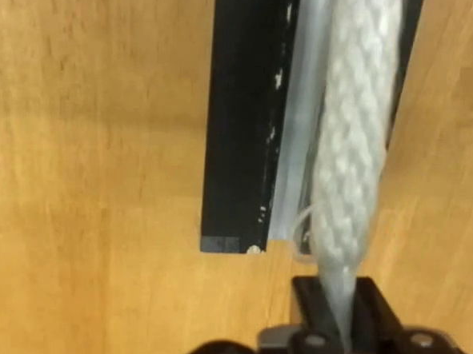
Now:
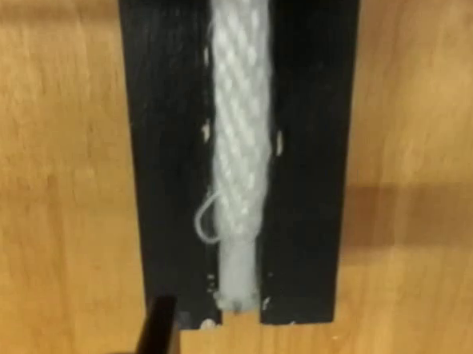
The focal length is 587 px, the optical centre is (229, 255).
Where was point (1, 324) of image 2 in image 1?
[45, 320]
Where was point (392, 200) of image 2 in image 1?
[382, 251]
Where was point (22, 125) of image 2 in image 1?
[86, 169]
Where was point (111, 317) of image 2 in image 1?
[141, 320]
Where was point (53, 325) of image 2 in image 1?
[89, 324]
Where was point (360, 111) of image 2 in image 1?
hidden
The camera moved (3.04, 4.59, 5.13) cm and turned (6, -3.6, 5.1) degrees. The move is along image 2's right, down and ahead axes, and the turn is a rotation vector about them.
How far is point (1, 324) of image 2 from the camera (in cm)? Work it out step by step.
Same point in image 1: (45, 320)
Lens distortion: small
Without the rotation = (45, 320) rotated by (-6, 3.6, -5.1) degrees = (91, 396)
Disparity in x = 91 − 1 = 90 px
Pixels from centre = 91 − 229 = -138 px
Depth = (focal length × move right − pixels from centre × move ahead) ÷ disparity = (587 × 3.04 − (-138) × 5.13) ÷ 90 = (1784.48 − (-707.94)) ÷ 90 = 2492.42 ÷ 90 = 27.7 cm
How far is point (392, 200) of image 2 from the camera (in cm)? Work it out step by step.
Same point in image 1: (382, 251)
Lens distortion: small
Without the rotation = (382, 251) rotated by (-6, 3.6, -5.1) degrees = (424, 297)
Disparity in y = 297 − 200 = 97 px
Pixels from centre = 297 − 255 = 42 px
Depth = (focal length × move down − pixels from centre × move ahead) ÷ disparity = (587 × 4.59 − 42 × 5.13) ÷ 97 = (2694.33 − 215.46) ÷ 97 = 2478.87 ÷ 97 = 25.6 cm
